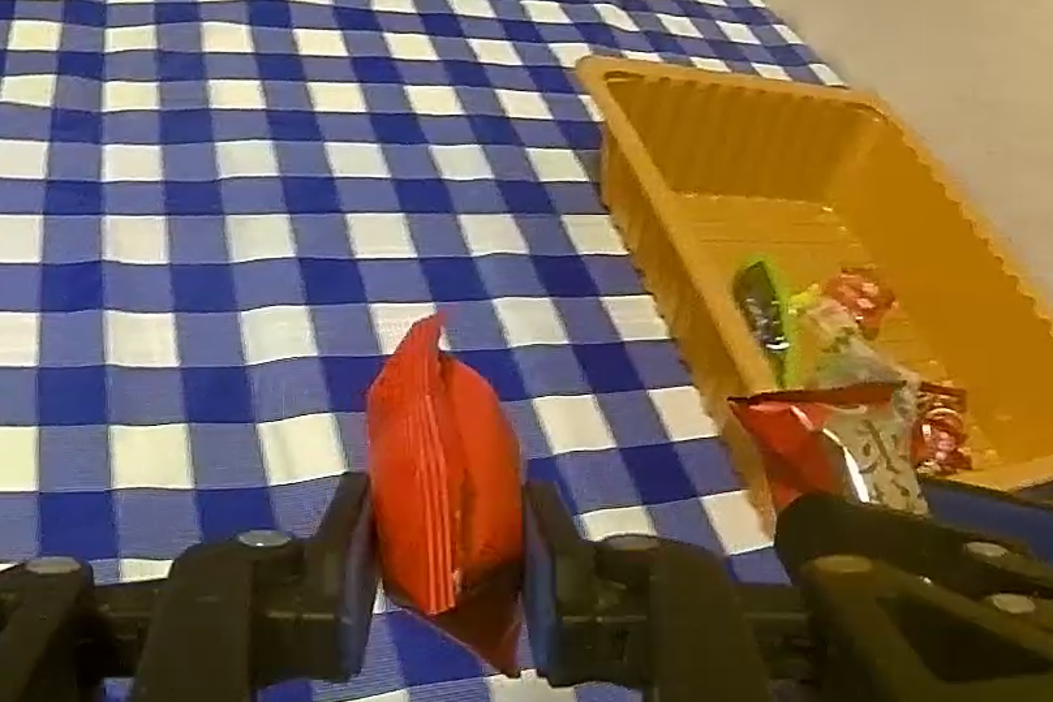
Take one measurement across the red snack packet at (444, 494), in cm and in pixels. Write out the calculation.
True size ≈ 2.1 cm
Edge pixels: (373, 499), (520, 490)
Size in pixels = √((520 - 373)² + (499 - 490)²) = 147 px
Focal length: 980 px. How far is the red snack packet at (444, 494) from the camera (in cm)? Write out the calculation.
Depth = focal length × true size / size in pixels = 980 × 2.1 / 147 = 14.0 cm
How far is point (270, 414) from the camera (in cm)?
35.4
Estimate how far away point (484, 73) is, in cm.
56.4
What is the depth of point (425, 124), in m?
0.514
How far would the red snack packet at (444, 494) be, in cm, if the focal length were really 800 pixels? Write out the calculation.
Depth = focal length × true size / size in pixels = 800 × 2.1 / 147 = 11.4 cm
